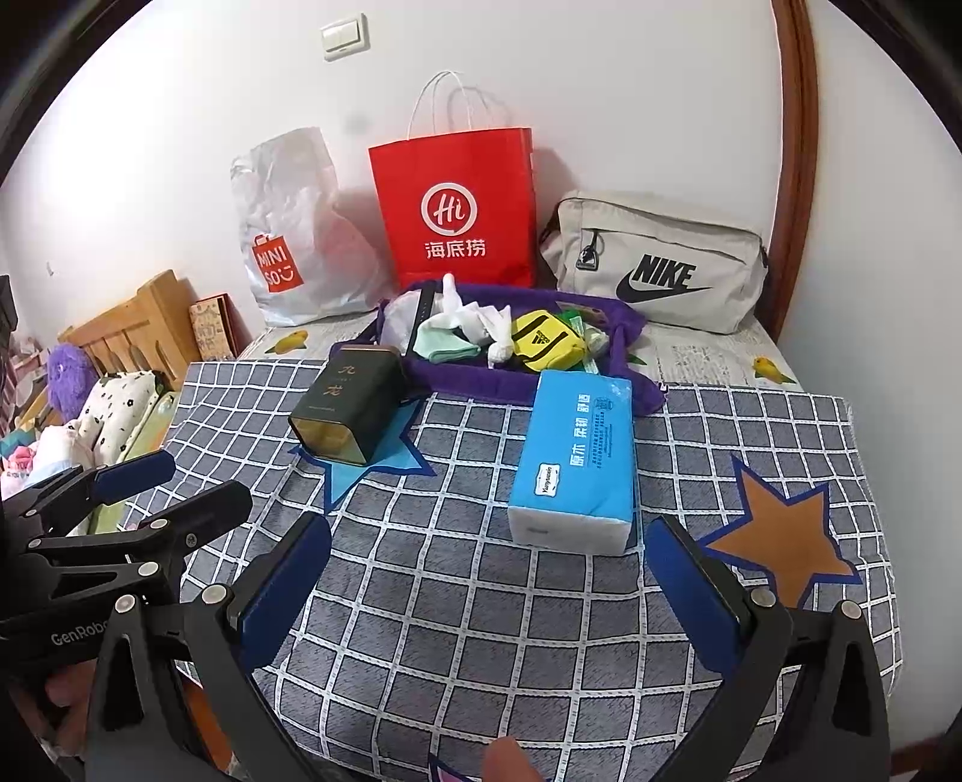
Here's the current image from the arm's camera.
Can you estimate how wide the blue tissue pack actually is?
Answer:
Just about 87 millimeters.
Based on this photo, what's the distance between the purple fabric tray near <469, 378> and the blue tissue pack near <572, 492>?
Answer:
Approximately 191 millimeters.
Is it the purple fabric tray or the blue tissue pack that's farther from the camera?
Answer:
The purple fabric tray, I'd say.
